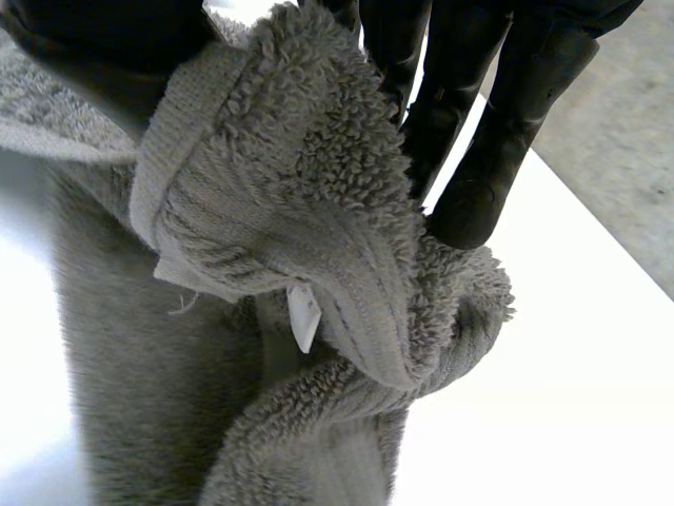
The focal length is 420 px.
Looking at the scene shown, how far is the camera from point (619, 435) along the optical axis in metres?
0.39

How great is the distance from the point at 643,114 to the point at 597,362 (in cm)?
33.3

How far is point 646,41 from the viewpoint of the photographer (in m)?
0.51

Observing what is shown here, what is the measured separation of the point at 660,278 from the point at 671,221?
3.00 inches

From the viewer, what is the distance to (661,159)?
0.52 meters

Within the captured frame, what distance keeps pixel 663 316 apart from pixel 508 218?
24.2 centimetres

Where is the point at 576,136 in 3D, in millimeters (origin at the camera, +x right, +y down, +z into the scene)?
(347, -161, 588)

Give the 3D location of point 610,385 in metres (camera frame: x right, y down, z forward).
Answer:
(0.279, 0.137, 0.414)

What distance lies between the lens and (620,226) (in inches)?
22.34

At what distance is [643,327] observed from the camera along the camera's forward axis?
0.48 m

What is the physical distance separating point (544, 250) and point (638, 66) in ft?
0.92

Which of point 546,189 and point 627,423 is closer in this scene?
point 627,423

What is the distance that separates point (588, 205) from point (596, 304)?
18.6 cm

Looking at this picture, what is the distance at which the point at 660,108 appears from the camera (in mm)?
515

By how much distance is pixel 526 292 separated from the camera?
428mm

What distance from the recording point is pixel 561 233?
512 mm

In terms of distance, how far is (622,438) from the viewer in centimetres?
38.6

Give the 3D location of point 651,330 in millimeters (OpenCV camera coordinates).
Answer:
(374, 95, 483)

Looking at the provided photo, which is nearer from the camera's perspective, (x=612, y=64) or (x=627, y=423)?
(x=627, y=423)

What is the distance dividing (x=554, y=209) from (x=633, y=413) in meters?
0.25
